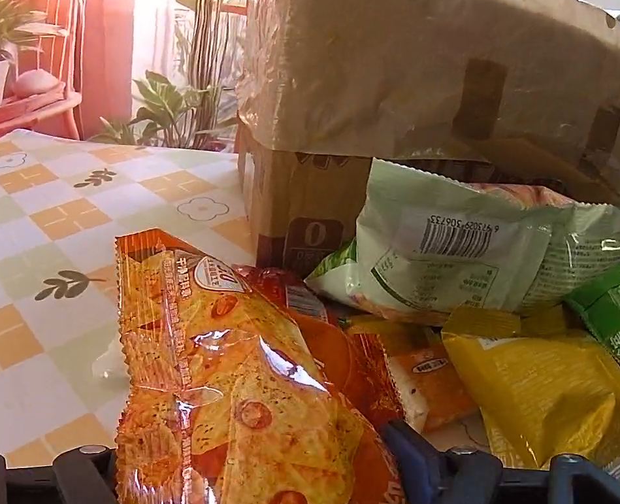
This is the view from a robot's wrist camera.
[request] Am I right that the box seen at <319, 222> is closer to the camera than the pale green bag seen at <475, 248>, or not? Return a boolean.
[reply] false
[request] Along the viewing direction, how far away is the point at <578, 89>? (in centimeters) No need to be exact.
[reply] Somewhere near 28 cm.
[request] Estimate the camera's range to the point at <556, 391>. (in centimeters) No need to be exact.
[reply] It's about 18 cm away.
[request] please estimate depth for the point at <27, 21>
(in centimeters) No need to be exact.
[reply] 68 cm from the camera.
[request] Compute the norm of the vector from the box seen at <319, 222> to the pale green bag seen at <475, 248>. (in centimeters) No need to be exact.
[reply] About 13 cm apart.
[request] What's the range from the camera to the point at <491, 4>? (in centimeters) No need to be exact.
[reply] Roughly 24 cm from the viewpoint.
